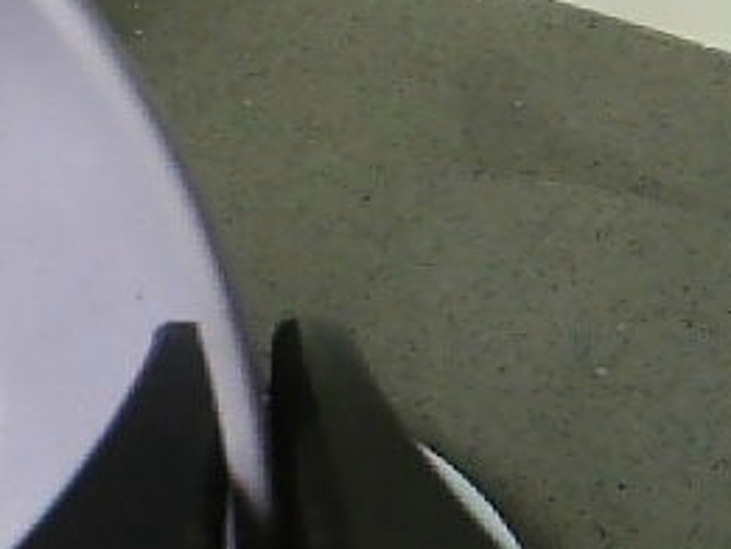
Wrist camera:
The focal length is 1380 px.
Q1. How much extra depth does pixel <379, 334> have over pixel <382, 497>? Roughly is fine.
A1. 49 centimetres

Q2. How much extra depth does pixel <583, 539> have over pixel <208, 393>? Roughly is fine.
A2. 41 centimetres

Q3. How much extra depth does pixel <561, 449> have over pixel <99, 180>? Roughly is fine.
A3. 40 centimetres

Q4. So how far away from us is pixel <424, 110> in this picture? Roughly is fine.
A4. 68 centimetres

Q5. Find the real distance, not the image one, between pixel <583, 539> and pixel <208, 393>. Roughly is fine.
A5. 43 centimetres

